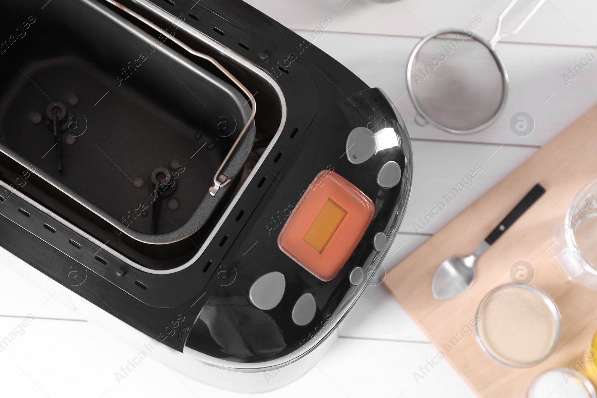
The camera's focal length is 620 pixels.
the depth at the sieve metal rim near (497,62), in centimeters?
The depth is 67.9 cm.
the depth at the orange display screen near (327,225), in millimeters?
The depth is 485 mm.
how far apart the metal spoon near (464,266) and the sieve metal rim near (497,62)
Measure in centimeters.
About 23.0 cm.
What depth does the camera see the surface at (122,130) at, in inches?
About 22.6 in.
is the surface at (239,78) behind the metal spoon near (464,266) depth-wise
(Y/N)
N
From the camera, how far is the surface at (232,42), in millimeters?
It's about 503 mm away.
